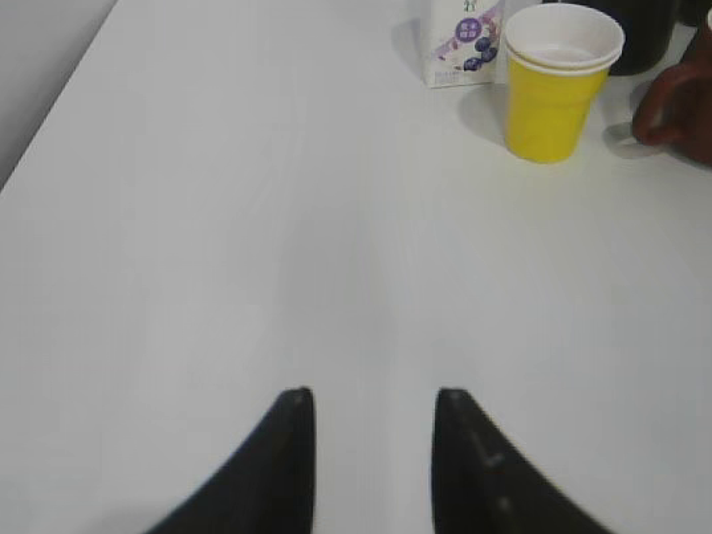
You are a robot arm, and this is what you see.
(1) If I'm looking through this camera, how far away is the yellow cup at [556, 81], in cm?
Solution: 39.2
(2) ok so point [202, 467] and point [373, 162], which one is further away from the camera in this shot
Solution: point [373, 162]
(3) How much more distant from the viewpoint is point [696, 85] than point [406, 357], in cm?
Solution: 7.3
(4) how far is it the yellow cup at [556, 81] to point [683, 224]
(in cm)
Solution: 11.8
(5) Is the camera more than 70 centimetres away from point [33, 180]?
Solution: no
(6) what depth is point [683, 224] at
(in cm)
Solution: 40.2
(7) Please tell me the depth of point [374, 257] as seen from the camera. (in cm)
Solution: 39.0
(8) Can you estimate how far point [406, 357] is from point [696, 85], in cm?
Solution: 25.9
